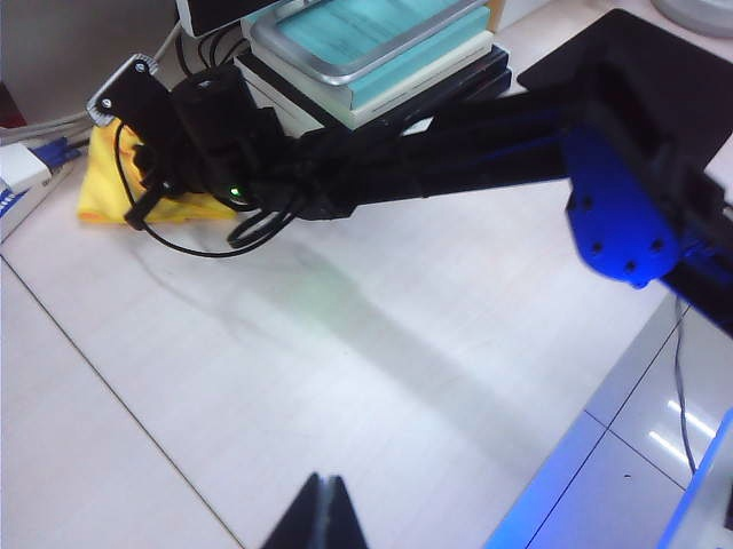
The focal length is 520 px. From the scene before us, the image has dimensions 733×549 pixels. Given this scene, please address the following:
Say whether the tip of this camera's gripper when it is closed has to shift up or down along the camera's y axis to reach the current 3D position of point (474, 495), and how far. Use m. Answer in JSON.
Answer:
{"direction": "down", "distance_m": 0.137}

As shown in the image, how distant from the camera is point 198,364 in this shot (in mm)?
453

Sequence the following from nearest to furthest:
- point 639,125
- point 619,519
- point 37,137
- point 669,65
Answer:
1. point 639,125
2. point 37,137
3. point 669,65
4. point 619,519

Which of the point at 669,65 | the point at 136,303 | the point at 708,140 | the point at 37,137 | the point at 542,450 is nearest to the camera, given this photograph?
the point at 542,450

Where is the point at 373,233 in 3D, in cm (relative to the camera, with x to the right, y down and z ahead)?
(-0.2, -4.5, 55.7)

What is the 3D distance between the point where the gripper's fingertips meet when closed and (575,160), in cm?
23.2

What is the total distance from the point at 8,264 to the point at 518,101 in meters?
0.48

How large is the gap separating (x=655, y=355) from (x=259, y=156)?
50.68 inches

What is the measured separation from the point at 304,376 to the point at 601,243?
0.894 feet

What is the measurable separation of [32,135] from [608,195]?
558 mm

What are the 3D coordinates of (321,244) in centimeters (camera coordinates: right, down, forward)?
(-5.7, -3.3, 54.2)

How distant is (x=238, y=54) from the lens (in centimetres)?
64.8

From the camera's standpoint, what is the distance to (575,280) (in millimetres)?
548

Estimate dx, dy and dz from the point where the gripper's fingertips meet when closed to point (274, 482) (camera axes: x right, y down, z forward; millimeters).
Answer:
(-70, 122, 310)

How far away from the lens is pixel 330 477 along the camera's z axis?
41.1cm

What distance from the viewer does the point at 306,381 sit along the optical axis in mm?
454

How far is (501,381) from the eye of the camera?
47.3cm

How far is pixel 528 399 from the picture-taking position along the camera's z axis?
0.47 metres

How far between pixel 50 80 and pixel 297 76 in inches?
9.93

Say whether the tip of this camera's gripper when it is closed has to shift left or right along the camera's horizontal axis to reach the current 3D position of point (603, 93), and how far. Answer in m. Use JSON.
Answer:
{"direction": "right", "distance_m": 0.123}

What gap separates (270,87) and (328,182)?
270 mm

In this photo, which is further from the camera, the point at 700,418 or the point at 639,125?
the point at 700,418

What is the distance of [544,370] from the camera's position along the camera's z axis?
48.3cm

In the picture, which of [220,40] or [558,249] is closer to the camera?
[558,249]

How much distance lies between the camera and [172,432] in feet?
1.37

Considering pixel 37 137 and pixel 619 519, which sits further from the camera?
pixel 619 519

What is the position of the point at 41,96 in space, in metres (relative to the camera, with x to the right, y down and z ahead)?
(-0.347, -0.187, 0.541)
